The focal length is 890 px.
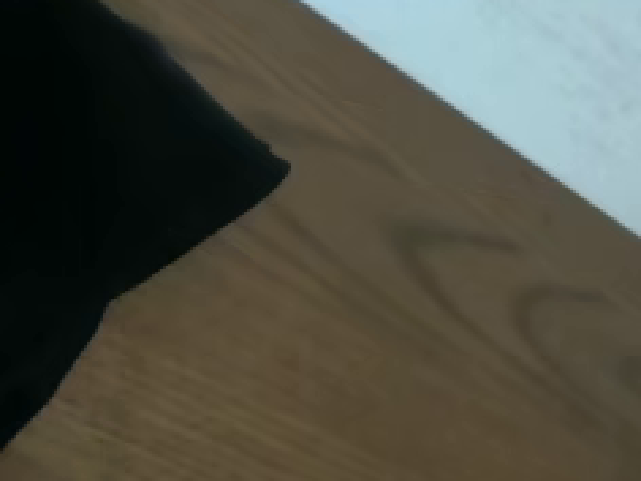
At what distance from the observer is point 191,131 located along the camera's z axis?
11.34 inches

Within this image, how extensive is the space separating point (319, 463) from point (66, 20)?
0.231 meters

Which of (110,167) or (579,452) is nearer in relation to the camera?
(110,167)

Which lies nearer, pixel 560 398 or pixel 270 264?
pixel 270 264

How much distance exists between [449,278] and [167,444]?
19.3cm

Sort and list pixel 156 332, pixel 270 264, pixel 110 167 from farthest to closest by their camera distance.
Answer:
pixel 270 264 → pixel 156 332 → pixel 110 167

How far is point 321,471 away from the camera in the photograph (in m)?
0.410

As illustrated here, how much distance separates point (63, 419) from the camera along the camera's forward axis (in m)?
0.347

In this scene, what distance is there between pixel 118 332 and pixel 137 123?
11.9 centimetres

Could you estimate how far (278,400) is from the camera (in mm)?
406

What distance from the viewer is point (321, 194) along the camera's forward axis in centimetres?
45.5

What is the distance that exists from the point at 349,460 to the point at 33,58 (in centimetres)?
24.0

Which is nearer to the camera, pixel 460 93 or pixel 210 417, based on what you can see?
pixel 210 417

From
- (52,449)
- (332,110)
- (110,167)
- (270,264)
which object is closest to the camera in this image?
(110,167)

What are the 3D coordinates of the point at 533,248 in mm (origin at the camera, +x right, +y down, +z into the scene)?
(135, 5, 550)

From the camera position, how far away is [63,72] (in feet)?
0.881

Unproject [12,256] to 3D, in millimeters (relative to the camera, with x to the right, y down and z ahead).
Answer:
(-88, 4, 263)

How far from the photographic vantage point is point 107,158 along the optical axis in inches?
10.79

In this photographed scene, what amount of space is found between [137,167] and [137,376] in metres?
0.120

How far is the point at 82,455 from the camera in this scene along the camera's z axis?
0.348 m

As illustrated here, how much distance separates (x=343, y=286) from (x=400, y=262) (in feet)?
0.143

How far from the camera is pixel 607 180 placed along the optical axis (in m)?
0.579

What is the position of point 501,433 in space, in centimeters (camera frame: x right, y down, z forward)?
(9.9, 10.4, 48.6)
